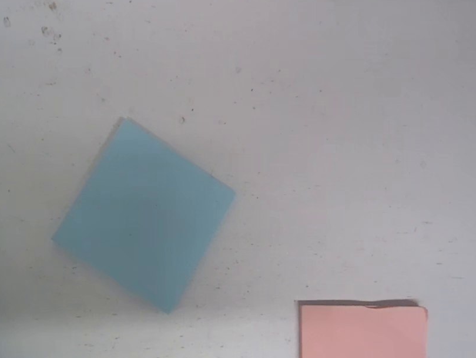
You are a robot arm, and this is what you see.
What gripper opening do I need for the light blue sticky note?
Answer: ~77 mm
